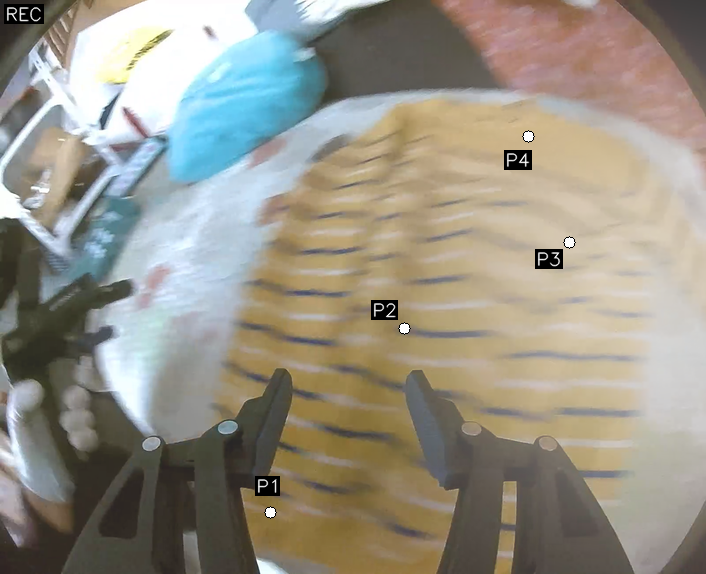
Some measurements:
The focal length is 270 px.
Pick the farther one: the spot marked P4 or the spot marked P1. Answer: the spot marked P4
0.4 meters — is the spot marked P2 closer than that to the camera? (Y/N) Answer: Y
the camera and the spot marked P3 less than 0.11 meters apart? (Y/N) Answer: N
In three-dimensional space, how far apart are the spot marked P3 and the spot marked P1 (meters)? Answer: roughly 0.296 meters
